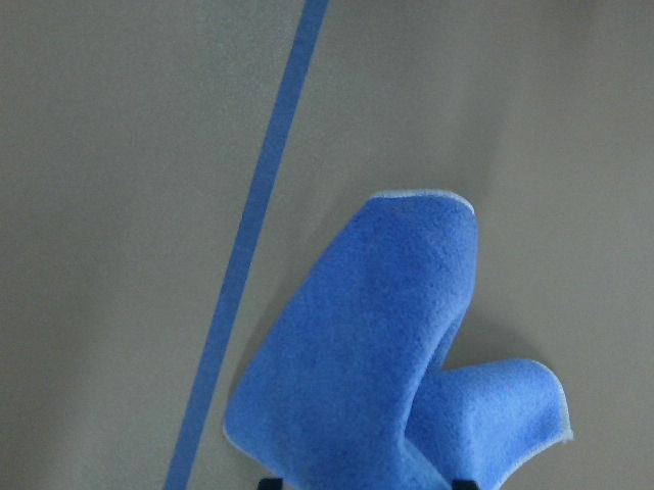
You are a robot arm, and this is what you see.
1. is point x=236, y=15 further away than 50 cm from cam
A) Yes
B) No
B
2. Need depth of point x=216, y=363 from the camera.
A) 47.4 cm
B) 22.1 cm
B
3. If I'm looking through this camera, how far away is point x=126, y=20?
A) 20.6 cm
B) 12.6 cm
A
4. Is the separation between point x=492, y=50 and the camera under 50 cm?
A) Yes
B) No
A
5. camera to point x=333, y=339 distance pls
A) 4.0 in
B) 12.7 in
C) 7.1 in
C
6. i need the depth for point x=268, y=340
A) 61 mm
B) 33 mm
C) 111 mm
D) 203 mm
D
